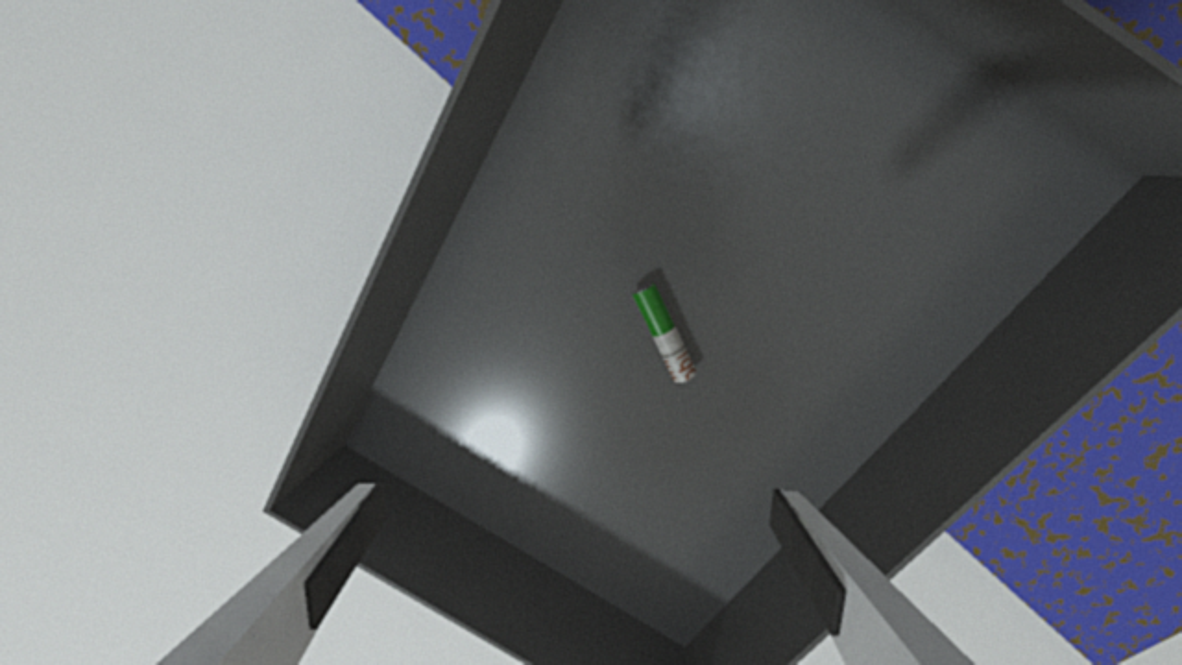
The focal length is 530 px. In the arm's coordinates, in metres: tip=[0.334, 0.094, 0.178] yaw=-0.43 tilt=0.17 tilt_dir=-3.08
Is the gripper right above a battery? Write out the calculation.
Battery: at (663, 333)
Spot straight below the gripper: (620, 345)
Gap right in the picture ≈ 0.019 m
Gap up in the picture ≈ 0.011 m
Picture right, in the arm's axes = (cos(yaw), sin(yaw)) = (cos(-0.43), sin(-0.43)) = (0.909, -0.417)
Picture up, in the arm's axes = (-sin(yaw), cos(yaw)) = (0.417, 0.909)
Move = gap right × picture right + gap up × picture up = 0.019 × (0.909, -0.417) + 0.011 × (0.417, 0.909) = (0.022, 0.002) m
Goal = tip + move = (0.334, 0.094) + (0.022, 0.002) = (0.356, 0.096) m
Length of the move = √(0.022² + 0.002²) = 0.022 m
Lined up (within 0.02 m)? 0.022 ≥ 0.02, so no
